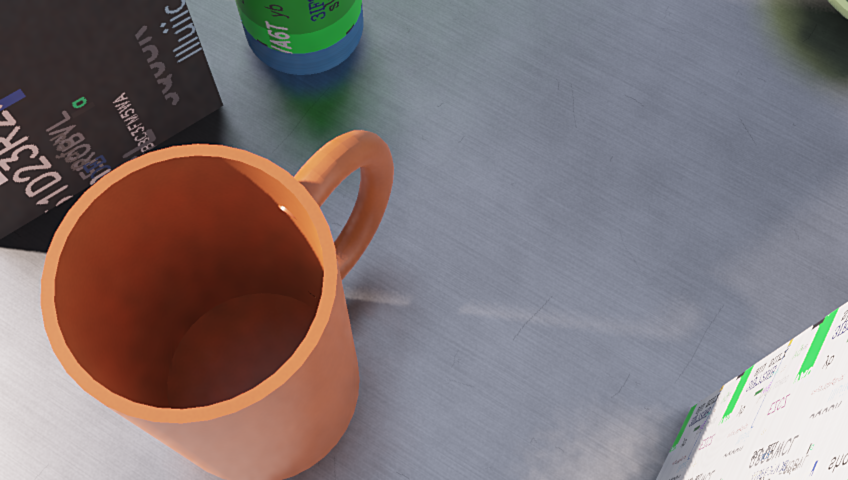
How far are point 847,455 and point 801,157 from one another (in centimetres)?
21.7

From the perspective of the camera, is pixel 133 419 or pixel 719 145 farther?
pixel 719 145

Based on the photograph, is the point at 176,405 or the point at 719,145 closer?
the point at 176,405

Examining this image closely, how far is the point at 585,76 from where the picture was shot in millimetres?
358

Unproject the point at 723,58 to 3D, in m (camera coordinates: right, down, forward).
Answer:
(0.117, -0.071, 0.362)

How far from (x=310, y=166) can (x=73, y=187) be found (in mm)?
135

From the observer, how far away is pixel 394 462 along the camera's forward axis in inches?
11.96

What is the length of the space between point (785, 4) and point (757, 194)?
0.09 meters

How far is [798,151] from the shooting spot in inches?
13.71

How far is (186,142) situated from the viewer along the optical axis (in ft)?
1.13

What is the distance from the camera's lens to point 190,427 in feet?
0.67

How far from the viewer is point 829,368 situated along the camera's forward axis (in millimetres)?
188

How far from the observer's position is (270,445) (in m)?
0.24

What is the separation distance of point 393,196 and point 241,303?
2.63 inches

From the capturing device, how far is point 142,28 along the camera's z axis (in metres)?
0.29

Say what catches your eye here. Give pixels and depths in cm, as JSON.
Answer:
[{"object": "mug", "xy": [218, 300], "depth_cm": 31.4}]

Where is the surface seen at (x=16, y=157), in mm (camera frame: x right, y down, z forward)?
(-131, -26, 298)

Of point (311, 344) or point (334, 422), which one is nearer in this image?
point (311, 344)
